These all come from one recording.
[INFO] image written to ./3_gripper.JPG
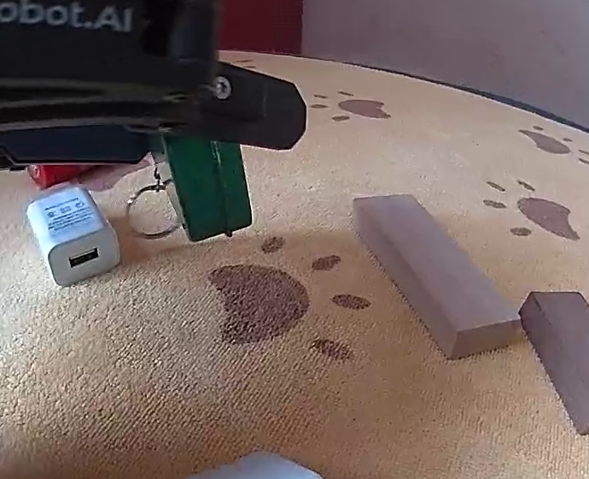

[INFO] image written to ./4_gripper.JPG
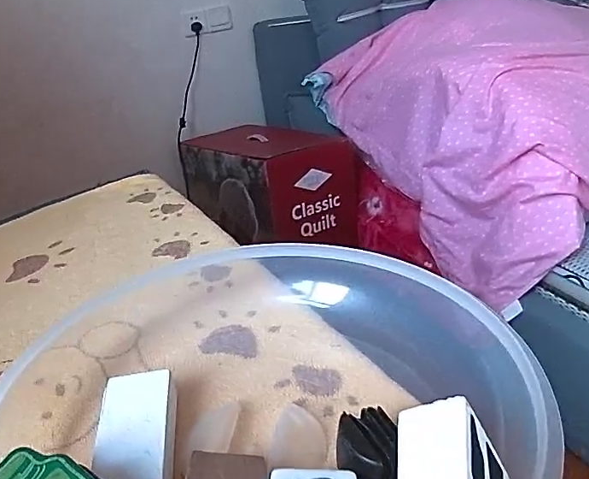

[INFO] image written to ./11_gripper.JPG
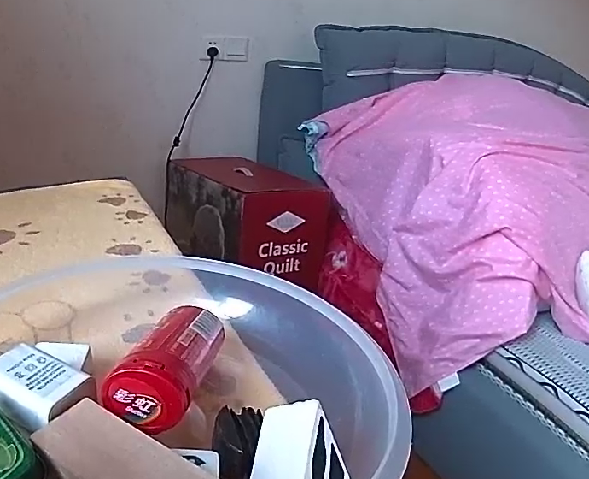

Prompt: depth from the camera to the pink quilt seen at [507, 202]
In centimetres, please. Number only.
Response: 106.5

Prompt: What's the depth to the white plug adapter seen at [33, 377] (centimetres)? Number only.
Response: 18.7

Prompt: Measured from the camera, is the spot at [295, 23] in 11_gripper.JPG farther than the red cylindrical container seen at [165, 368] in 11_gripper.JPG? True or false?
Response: True

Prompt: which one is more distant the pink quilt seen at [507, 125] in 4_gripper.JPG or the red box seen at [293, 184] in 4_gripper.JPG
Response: red box

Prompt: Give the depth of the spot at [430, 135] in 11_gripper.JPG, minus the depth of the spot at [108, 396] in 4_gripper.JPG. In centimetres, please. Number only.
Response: 106.2

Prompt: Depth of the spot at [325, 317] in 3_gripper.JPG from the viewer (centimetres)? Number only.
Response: 19.3

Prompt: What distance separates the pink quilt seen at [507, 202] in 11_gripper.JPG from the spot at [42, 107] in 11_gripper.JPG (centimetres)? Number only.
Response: 138.1

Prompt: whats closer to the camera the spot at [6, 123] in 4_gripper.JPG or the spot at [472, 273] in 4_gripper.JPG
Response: spot at [472, 273] in 4_gripper.JPG

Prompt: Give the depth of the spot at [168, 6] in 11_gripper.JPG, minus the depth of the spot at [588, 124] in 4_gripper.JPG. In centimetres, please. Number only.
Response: 60.2

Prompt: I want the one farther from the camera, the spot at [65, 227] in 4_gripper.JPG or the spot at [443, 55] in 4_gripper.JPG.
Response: spot at [443, 55] in 4_gripper.JPG

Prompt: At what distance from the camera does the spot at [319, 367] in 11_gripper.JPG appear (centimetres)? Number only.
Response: 26.4

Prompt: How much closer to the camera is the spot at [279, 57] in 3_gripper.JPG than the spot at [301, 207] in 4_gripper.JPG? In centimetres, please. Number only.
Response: 88.5

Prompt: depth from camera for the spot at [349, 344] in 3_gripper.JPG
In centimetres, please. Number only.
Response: 18.1

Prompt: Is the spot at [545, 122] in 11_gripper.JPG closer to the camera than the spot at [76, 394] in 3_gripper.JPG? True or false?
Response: False

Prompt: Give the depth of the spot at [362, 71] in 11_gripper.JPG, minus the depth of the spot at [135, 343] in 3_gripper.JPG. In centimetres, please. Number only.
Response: 157.4

